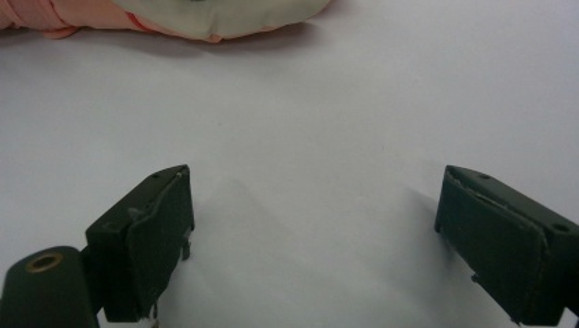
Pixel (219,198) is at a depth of 117 millimetres.
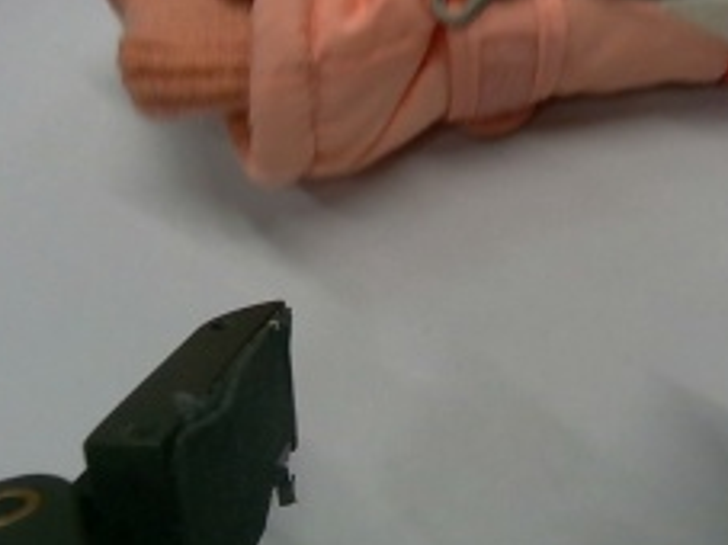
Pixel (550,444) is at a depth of 127 millimetres.
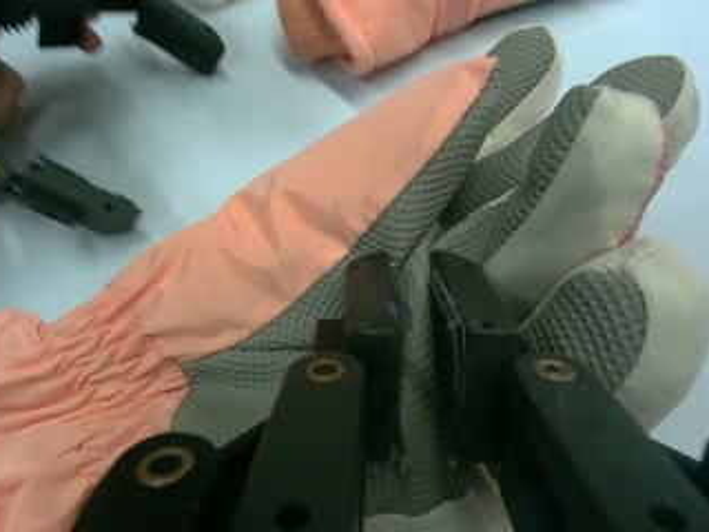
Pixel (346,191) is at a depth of 136 millimetres.
